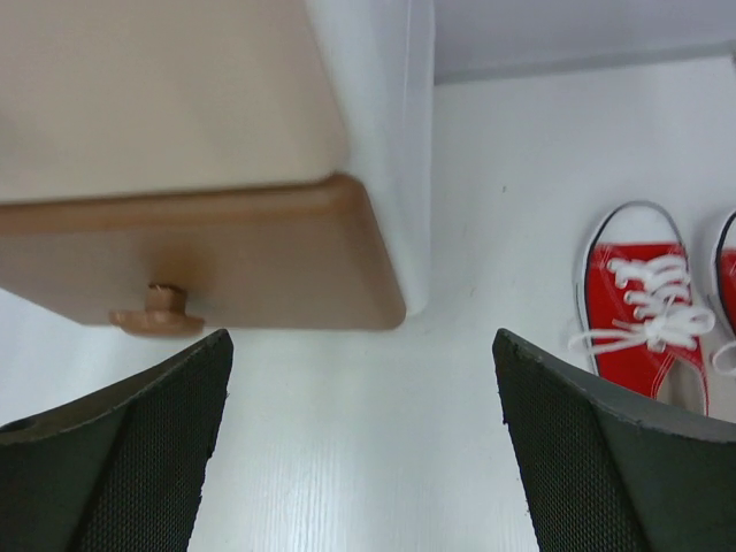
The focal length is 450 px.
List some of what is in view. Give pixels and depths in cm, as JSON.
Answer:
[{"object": "red shoes", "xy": [642, 301], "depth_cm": 36.8}]

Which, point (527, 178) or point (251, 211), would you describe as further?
point (527, 178)

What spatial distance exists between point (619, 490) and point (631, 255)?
1.222ft

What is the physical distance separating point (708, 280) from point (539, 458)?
1.257ft

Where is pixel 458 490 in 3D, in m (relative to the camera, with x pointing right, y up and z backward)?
(0.080, -0.185, -0.388)

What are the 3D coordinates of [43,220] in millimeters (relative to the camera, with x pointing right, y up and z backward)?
(-173, 31, -238)

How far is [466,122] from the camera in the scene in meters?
0.541

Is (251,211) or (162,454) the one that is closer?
(162,454)

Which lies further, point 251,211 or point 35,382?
point 35,382

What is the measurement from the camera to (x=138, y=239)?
245 millimetres

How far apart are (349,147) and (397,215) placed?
0.200ft

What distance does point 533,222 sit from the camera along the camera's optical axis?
0.472 m

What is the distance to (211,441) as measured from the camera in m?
0.129

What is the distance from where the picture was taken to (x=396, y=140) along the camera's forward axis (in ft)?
0.691

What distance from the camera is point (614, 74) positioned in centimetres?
52.6

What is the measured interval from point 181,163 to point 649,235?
15.27 inches

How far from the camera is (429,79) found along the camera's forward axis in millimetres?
435

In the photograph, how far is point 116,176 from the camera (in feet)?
0.650
